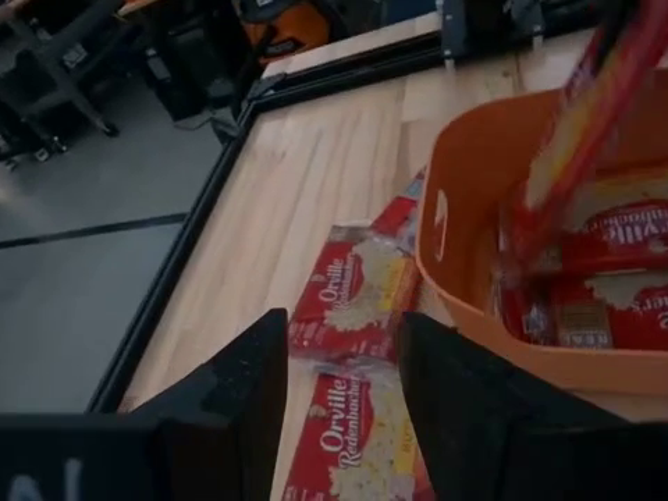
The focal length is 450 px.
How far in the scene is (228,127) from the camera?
0.71 meters

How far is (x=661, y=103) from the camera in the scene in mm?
319

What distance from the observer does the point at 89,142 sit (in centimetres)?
360.8

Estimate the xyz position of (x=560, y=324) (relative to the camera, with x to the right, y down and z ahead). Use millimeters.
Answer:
(143, 47, 292)

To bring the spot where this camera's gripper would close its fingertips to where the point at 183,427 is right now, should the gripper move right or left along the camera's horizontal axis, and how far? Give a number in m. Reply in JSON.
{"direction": "left", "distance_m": 0.018}

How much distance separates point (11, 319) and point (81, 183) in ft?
4.03

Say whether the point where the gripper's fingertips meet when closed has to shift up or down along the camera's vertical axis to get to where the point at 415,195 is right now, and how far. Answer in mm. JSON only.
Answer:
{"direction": "up", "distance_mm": 77}

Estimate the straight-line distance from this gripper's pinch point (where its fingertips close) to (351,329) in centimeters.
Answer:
26.1

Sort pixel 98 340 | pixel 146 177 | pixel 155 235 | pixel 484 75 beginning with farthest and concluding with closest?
pixel 146 177 > pixel 155 235 > pixel 98 340 > pixel 484 75

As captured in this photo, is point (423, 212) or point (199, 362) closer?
point (423, 212)

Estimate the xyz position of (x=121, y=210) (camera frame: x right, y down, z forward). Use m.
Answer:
(-1.282, -0.239, 2.646)

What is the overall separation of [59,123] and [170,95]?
4.303ft

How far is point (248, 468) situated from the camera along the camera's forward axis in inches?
2.54

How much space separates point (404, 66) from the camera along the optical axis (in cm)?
65.5

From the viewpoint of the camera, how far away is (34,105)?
341.9cm

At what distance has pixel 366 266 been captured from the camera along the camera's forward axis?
42.0cm

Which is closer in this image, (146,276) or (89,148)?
(146,276)

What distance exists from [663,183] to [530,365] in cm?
15.8

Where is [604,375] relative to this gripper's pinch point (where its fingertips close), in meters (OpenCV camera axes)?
(0.151, 0.051, 0.155)

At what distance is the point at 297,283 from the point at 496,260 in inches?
7.72

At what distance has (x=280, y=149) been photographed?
647 millimetres

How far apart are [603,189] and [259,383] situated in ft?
1.10

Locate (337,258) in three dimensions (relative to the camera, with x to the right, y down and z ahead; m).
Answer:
(0.003, 0.007, 0.437)

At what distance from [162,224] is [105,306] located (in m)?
0.53

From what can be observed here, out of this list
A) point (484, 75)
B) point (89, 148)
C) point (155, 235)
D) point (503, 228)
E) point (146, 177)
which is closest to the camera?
point (503, 228)

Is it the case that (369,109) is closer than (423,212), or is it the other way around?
(423,212)

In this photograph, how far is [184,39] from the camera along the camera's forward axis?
9.305ft
